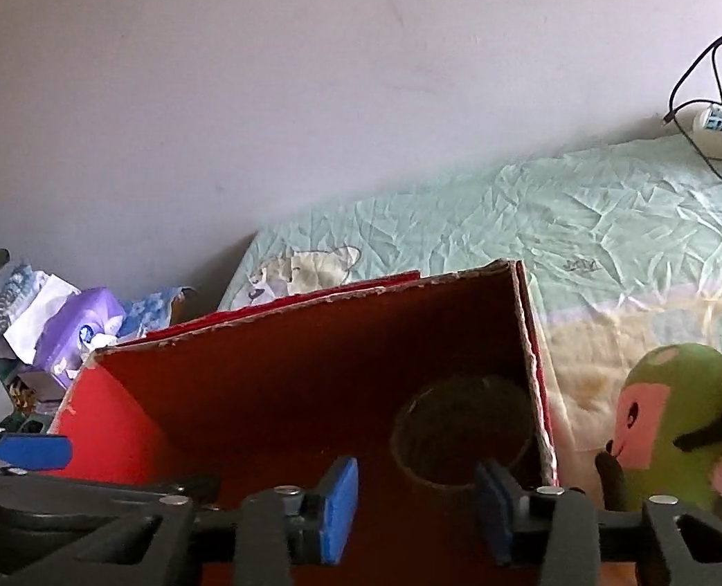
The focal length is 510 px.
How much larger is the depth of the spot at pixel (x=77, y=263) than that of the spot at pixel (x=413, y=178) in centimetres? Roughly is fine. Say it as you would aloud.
ten centimetres
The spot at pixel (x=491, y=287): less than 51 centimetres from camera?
yep
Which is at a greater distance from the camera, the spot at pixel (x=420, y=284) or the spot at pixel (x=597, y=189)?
the spot at pixel (x=597, y=189)
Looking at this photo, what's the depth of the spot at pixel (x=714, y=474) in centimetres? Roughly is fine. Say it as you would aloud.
seventeen centimetres
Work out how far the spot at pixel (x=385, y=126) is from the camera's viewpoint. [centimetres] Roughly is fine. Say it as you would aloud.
fifty-seven centimetres
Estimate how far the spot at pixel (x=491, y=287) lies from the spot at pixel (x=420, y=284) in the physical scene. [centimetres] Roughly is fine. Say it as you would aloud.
three centimetres
